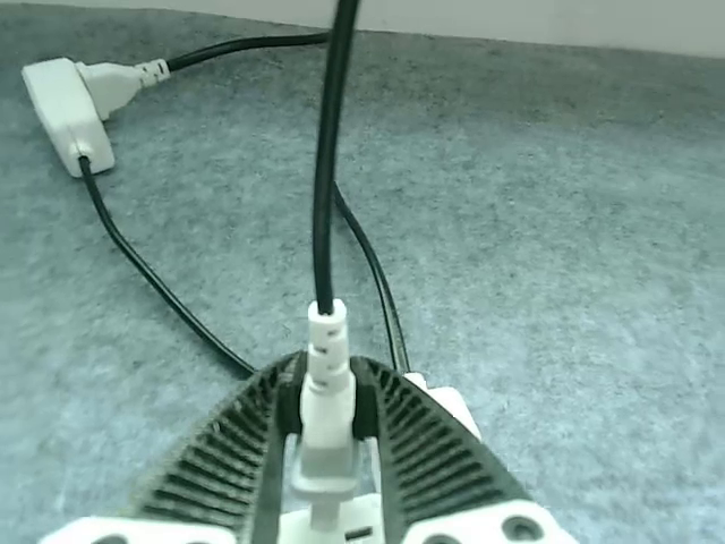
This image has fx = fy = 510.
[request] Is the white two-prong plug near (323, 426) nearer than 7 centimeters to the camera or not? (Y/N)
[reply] N
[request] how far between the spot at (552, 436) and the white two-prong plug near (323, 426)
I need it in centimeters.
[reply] 9.5 centimeters
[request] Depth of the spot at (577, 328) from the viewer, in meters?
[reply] 0.196 meters
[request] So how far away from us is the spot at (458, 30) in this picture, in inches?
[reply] 13.5 inches
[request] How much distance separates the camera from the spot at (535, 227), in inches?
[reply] 9.1 inches
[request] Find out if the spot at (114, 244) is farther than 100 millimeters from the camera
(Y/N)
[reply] Y
